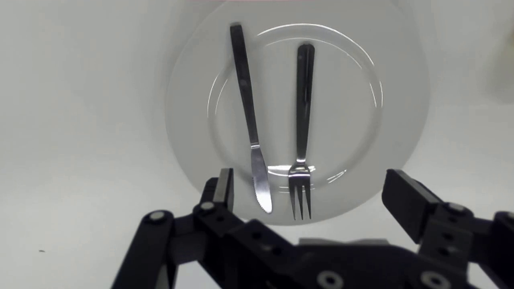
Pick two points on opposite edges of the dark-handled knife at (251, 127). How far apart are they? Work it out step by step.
Physical span ≈ 20.6 cm
Endpoints: (235, 22), (265, 212)
Span in pixels = √((265 - 235)² + (212 - 22)²) = 192 px
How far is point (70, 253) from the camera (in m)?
0.371
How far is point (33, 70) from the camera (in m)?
0.265
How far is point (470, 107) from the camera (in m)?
0.303
